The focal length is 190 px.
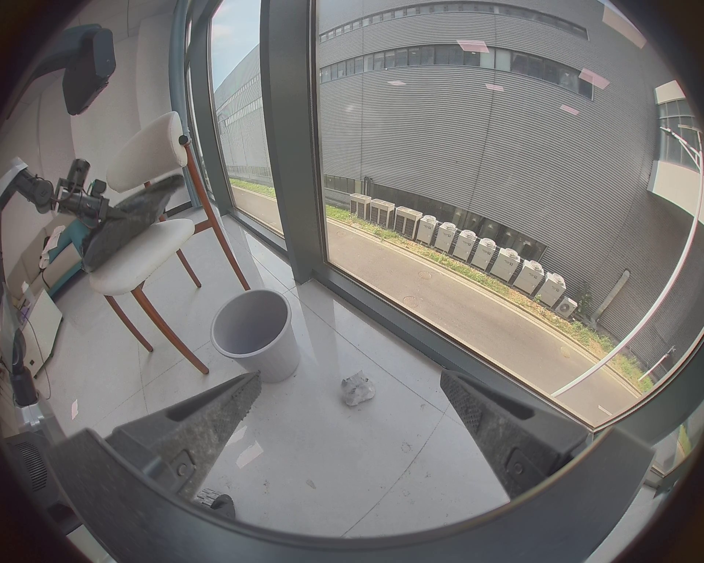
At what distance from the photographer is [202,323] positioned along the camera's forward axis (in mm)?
714

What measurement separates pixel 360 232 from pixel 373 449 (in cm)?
70.8

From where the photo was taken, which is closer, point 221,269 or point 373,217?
point 373,217

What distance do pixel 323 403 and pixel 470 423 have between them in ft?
1.85

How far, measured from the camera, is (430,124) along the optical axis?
36.5cm

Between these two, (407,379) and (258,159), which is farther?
(258,159)

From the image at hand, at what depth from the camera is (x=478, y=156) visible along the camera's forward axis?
337 millimetres

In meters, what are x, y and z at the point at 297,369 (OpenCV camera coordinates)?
(-0.181, 0.294, 0.594)

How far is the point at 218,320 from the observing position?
46.0cm

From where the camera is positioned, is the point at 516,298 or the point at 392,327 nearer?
the point at 516,298

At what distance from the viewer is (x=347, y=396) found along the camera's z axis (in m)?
0.50

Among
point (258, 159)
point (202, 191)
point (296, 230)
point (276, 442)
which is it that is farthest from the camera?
point (258, 159)

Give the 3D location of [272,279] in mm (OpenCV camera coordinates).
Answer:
(-400, -10, 933)

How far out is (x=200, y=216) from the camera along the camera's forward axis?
5.635 ft

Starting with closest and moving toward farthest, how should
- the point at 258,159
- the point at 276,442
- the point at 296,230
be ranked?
the point at 276,442 < the point at 296,230 < the point at 258,159

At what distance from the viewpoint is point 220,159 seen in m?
1.37

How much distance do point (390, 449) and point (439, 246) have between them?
0.59 meters

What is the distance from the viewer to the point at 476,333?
55.1 cm

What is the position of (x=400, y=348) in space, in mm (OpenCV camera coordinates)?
(180, 239, 652)

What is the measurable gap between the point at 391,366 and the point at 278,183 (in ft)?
2.43

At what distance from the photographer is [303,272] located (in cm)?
87.7

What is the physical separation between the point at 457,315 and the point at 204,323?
101.9 centimetres

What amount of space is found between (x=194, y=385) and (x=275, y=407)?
33.2 cm
